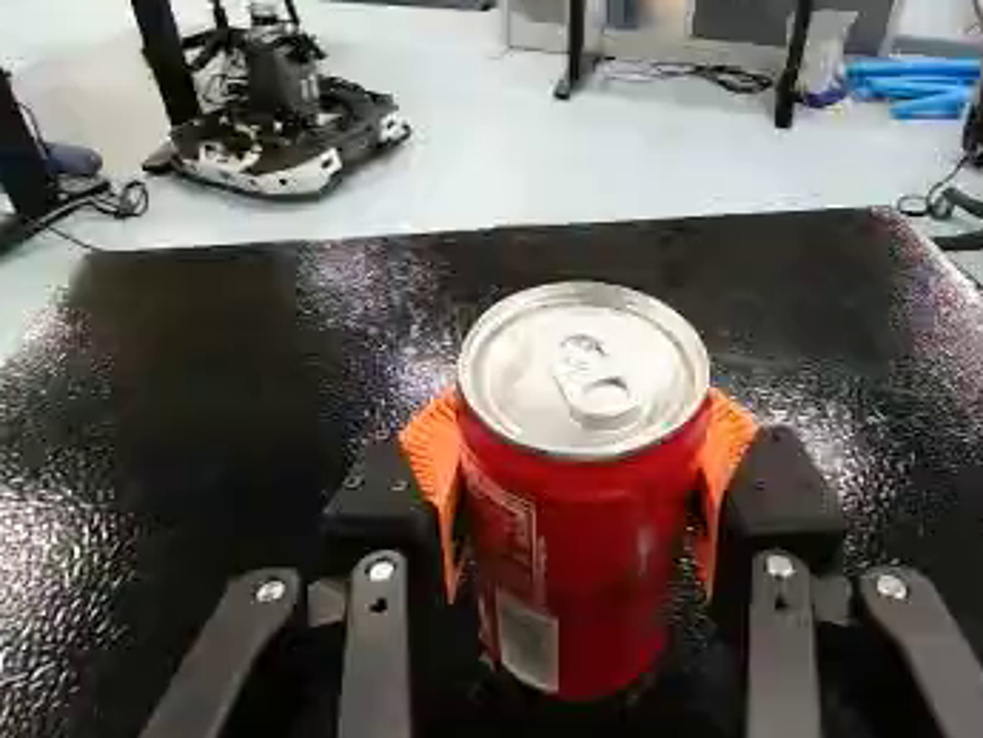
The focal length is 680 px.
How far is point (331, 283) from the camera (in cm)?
34.5
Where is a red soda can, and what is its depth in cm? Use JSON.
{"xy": [582, 502], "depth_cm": 13.5}
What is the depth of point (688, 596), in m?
0.215
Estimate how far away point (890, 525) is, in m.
0.237
